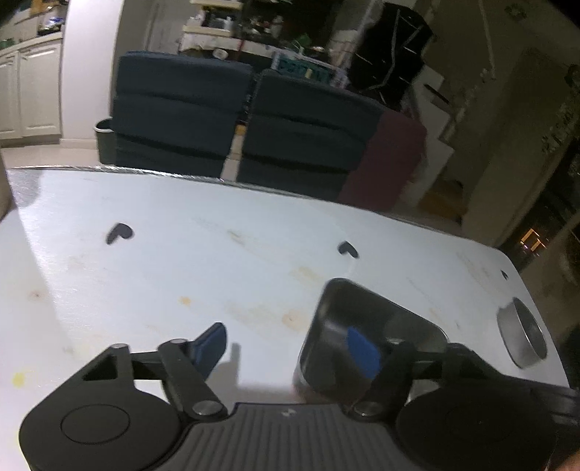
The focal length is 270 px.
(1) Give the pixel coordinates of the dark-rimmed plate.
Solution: I don't see any dark-rimmed plate in this image.
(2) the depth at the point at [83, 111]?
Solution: The point at [83, 111] appears at a camera distance of 1308 mm.
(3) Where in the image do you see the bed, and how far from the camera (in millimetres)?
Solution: I can't find the bed in this picture.
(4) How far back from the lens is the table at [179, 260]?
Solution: The distance between the camera and the table at [179, 260] comes out to 230 mm.
